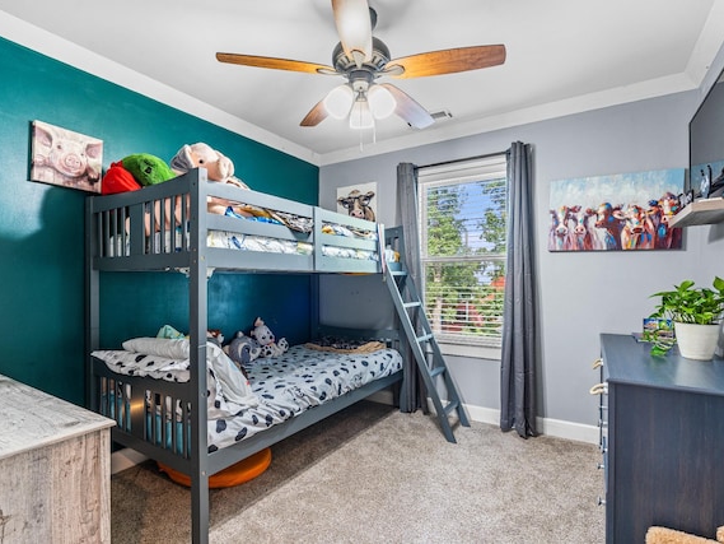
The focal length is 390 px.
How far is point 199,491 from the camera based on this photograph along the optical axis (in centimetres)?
163

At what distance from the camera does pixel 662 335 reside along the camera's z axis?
209cm

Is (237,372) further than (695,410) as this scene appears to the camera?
Yes

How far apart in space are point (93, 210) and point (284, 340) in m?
1.77

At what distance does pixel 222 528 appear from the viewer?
1.82m

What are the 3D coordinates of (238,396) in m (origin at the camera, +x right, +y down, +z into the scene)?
(-0.62, 0.63, 1.93)

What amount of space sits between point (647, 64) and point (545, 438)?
2538 mm

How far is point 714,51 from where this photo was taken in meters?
2.10

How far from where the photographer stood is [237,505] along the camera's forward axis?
2008mm

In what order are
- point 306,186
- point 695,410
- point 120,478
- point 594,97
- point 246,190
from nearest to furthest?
1. point 695,410
2. point 246,190
3. point 120,478
4. point 594,97
5. point 306,186

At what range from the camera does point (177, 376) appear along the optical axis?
1720 mm

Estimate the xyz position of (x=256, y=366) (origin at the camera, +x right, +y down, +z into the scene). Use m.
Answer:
(-0.79, 0.70, 2.87)

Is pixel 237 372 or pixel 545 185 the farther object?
pixel 545 185

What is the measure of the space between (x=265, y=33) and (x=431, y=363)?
2.71m

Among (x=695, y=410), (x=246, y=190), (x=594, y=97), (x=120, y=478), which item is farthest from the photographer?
(x=594, y=97)

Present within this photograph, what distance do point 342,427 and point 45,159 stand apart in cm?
259

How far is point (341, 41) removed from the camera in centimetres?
162

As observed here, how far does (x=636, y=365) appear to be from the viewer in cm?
164

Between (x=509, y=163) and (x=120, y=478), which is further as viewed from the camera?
(x=509, y=163)

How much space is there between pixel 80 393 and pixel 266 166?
2.17 meters

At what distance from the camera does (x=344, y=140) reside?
3.63m

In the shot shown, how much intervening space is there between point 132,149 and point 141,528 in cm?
211

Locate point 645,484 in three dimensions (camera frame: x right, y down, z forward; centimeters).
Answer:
(99, 74, 136)
